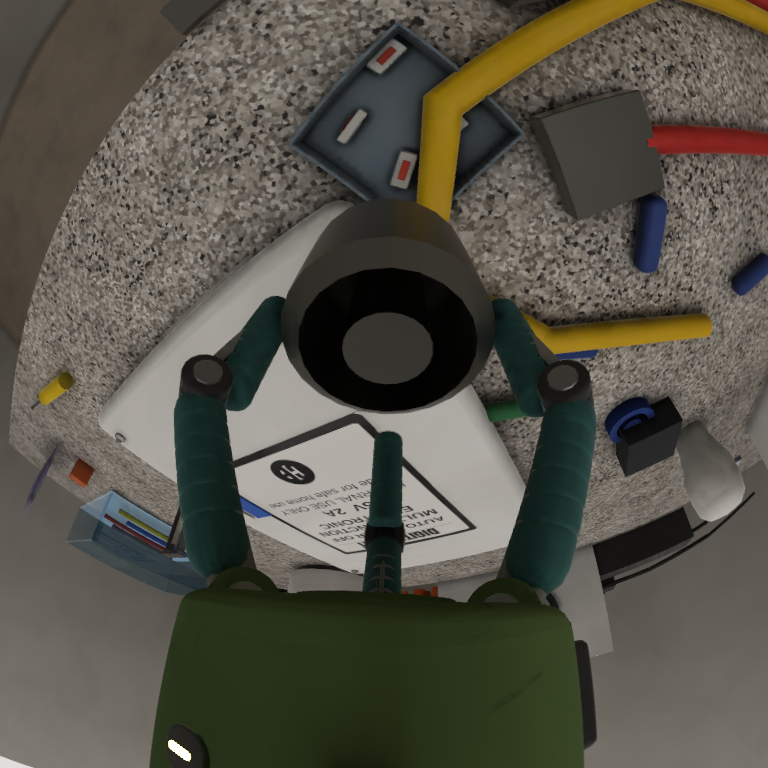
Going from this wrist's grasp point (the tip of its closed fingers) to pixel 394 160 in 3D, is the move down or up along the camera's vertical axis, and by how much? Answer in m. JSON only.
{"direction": "up", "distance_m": 0.165}

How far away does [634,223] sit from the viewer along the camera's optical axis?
0.762ft

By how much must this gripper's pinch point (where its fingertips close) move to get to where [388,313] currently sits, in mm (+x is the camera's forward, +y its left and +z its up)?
(-36, 0, 15)

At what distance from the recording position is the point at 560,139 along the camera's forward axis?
177mm

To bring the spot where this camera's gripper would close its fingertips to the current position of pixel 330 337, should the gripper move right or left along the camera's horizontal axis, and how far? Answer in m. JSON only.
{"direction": "left", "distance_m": 0.023}

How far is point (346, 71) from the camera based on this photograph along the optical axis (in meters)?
0.169

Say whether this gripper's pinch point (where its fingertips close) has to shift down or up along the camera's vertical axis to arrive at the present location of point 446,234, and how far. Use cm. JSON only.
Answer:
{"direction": "up", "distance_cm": 4.4}

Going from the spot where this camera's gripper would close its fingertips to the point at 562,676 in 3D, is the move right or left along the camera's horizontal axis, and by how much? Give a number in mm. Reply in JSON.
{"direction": "right", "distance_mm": 24}

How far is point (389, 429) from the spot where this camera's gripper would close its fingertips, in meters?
0.245

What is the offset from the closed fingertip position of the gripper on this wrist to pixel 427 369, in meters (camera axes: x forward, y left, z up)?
(0.003, -0.016, 0.001)

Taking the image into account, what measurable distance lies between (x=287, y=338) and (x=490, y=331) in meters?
0.064

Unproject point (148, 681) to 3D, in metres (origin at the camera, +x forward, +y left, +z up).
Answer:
(1.139, 1.472, -1.859)

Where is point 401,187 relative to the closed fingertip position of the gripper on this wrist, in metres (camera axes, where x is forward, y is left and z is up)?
(0.097, -0.012, 0.144)

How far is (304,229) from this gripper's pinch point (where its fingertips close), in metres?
0.157

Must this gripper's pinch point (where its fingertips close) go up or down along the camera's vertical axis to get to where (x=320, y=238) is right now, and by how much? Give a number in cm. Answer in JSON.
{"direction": "up", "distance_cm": 4.7}

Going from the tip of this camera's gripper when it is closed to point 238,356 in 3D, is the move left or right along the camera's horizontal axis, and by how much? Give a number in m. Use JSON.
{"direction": "left", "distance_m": 0.041}

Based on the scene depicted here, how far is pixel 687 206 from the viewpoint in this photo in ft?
0.676

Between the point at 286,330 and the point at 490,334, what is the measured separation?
0.065m

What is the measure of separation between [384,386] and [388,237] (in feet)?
0.207

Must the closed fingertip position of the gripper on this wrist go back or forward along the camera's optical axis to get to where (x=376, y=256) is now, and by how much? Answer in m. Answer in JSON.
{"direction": "back", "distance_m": 0.046}
